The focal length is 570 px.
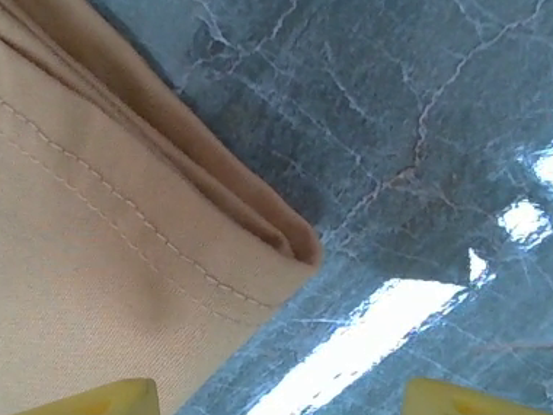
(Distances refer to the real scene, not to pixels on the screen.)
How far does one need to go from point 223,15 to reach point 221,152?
2.4 centimetres

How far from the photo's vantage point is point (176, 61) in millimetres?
102

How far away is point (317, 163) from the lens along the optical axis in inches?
4.20

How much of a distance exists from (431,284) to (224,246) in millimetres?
42

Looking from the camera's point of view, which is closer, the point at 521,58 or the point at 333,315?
the point at 521,58

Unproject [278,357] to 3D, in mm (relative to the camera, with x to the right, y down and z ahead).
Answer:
(0, 32, 124)

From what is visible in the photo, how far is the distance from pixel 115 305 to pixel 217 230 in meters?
0.029

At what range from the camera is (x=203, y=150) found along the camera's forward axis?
106 millimetres

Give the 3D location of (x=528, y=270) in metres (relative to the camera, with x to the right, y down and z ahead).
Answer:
(0.049, 0.012, 0.110)

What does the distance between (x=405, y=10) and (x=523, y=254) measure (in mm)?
51

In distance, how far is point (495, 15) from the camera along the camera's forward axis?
0.307ft

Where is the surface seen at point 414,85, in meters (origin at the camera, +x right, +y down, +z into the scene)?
(0.024, -0.022, 0.099)

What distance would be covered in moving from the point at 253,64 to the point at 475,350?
0.073m

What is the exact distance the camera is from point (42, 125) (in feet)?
0.343

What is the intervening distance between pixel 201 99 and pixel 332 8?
2.9cm

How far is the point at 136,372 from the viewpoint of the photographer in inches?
4.83

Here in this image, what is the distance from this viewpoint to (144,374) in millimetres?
122

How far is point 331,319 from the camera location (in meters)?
0.119

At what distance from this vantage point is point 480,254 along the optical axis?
4.33 inches
